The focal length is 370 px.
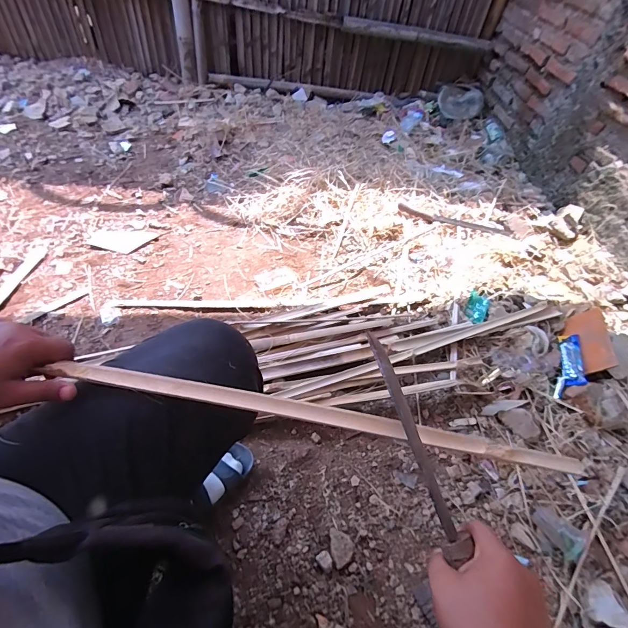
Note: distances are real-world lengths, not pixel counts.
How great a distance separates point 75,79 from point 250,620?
2.200 meters

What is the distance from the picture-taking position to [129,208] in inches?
50.42

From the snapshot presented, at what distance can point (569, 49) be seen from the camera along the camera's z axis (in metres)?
1.403

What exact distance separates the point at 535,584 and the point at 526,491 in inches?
23.71

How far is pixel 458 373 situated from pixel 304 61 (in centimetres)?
171.5

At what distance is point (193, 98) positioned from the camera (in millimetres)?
1762

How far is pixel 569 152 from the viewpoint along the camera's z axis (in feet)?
4.657

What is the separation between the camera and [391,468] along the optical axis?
81.8cm

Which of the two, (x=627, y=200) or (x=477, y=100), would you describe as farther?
(x=477, y=100)

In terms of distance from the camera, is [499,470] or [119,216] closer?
[499,470]

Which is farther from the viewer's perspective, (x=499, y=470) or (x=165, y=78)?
(x=165, y=78)

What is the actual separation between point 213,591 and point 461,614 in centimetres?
20.1

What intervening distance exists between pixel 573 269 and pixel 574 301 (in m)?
0.172

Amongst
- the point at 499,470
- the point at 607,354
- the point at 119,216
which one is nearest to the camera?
the point at 499,470

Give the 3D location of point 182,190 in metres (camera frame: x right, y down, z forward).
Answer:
(-0.493, -0.465, 1.380)

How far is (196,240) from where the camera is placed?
3.982 ft

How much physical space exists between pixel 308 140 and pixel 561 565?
5.445 feet

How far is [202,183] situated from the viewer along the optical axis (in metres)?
1.423

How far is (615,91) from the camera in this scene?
125.5cm

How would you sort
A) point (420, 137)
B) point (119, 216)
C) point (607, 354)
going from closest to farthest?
point (607, 354) → point (119, 216) → point (420, 137)

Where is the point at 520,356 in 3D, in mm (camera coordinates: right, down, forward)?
(547, 113, 977)

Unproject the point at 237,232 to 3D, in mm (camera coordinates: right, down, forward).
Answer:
(-259, -277, 1251)

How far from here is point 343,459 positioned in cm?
82.0
